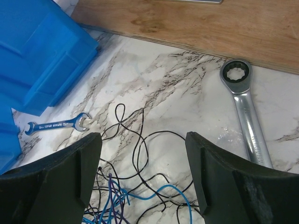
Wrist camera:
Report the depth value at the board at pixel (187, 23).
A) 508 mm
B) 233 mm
B
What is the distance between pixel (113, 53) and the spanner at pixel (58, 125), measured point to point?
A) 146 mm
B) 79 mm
A
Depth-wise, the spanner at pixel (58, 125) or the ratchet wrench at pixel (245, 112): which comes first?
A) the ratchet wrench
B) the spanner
A
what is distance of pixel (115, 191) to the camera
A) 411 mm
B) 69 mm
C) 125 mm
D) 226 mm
D
